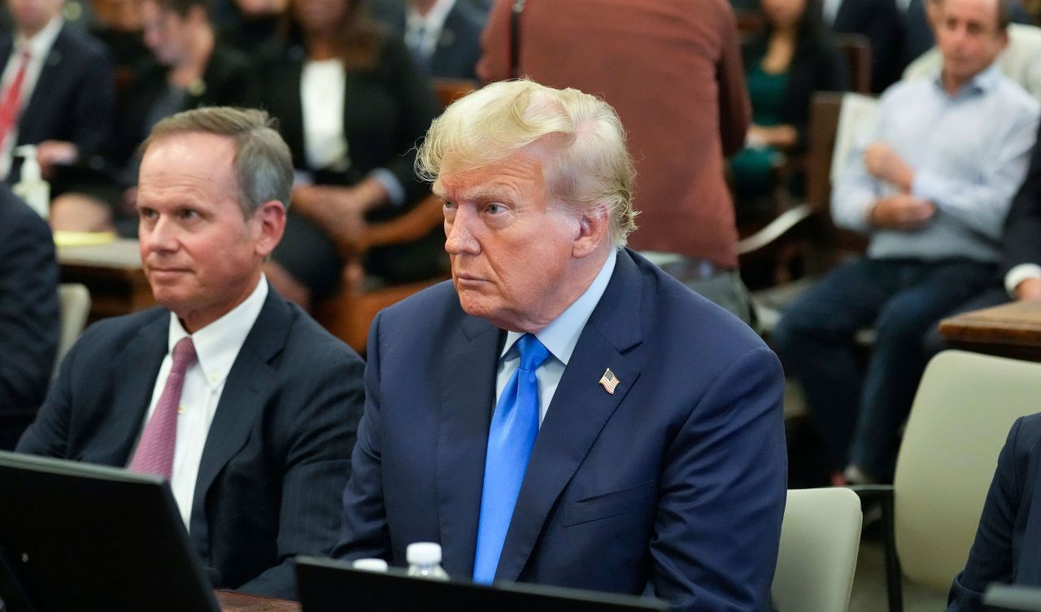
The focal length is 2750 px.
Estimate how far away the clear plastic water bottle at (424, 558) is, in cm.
323.2
